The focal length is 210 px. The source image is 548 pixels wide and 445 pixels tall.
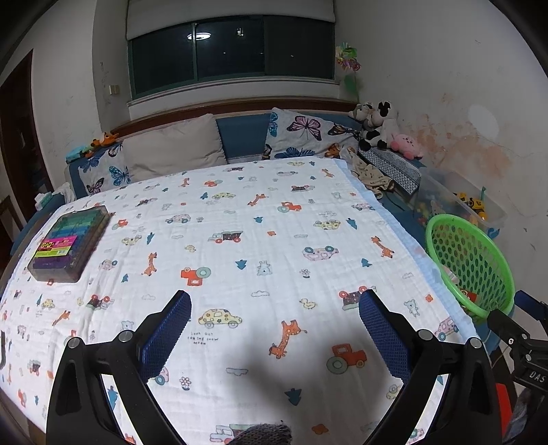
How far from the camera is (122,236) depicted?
35.1cm

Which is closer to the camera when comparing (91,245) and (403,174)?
(91,245)

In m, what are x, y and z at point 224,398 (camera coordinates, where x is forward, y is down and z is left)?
(0.155, 0.162, 0.048)

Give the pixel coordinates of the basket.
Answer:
(469,260)

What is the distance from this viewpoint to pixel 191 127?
1.015 meters

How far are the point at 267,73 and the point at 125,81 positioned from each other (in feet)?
4.562

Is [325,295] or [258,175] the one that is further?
[258,175]

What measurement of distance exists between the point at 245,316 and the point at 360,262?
18.0cm

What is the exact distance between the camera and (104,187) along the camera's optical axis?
991 millimetres

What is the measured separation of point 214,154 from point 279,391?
46.17 inches

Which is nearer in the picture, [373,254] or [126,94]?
[373,254]

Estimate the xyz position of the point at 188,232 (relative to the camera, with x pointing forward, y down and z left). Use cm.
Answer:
(35.2, 0.0, 15.0)

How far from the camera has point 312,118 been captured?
3.750 feet

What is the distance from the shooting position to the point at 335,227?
1.166ft

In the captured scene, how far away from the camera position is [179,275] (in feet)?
0.913

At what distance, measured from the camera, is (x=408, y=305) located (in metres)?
0.226

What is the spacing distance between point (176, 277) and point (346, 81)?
5.953 feet

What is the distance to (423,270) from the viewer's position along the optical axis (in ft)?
0.875

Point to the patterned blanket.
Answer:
(257, 239)
